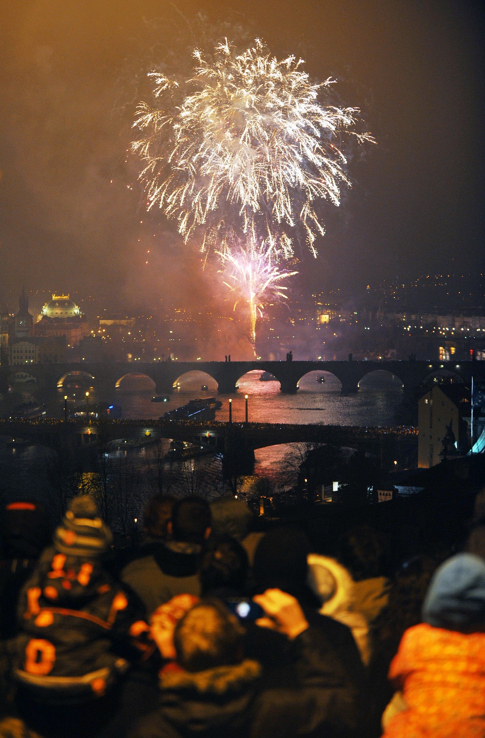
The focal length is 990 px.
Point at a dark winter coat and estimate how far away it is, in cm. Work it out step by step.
Position in the image: (73, 628)
Edges: (67, 697), (79, 557)
Size in pixels = √((79 - 67)² + (697 - 557)²) = 141 px
Real size ≈ 54.9 cm
Distance from the camera = focal length × real size / size in pixels = 990 × 54.9 / 141 = 385.5 cm
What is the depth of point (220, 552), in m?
4.117
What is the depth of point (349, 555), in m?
4.292
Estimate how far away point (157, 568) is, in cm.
434.4
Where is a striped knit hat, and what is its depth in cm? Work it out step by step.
Position in the image: (82, 530)
Edges: (81, 556), (83, 495)
Size in pixels = √((83 - 81)² + (556 - 495)²) = 61 px
Real size ≈ 24.5 cm
Distance from the camera = focal length × real size / size in pixels = 990 × 24.5 / 61 = 397.6 cm
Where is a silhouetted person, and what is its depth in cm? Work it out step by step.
Position in the image: (293, 580)
Edges: (266, 533), (362, 682)
Size in pixels = √((362 - 266)² + (682 - 533)²) = 177 px
Real size ≈ 74.4 cm
Distance from the camera = focal length × real size / size in pixels = 990 × 74.4 / 177 = 416.1 cm
